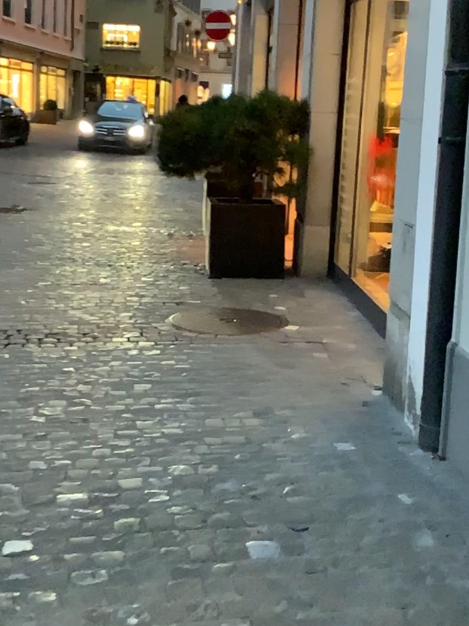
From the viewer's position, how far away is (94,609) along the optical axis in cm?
244

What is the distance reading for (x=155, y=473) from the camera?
3.35 m

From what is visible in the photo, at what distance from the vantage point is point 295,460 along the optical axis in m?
3.52

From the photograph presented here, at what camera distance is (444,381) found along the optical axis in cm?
352

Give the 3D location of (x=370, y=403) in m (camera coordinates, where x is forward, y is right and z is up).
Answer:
(4.23, 0.60, -0.40)

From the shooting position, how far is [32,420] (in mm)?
3849

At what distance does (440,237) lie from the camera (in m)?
3.66

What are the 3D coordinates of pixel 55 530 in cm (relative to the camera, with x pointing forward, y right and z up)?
(287, -54, -65)

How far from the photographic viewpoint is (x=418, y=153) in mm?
3920

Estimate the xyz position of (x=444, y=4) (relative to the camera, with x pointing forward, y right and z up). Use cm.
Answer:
(355, 82, 120)

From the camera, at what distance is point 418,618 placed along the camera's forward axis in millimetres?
2454

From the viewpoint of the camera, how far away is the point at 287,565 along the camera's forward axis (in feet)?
8.89
